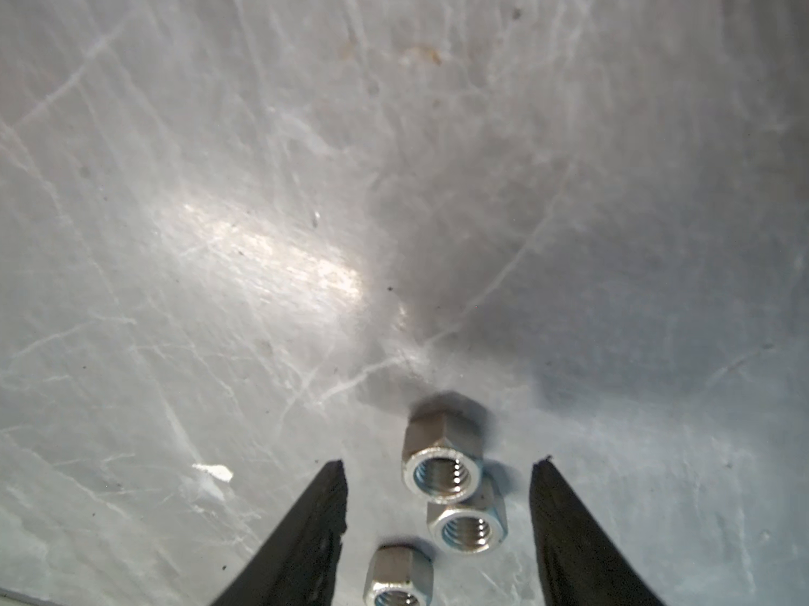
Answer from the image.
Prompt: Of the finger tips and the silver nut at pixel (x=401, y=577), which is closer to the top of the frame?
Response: the finger tips

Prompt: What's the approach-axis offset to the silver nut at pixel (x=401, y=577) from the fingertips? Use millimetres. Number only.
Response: 10

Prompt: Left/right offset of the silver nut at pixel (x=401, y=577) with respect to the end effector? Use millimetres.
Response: 15 to the left

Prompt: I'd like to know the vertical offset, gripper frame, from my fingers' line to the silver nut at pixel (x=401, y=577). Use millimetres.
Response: 63 down

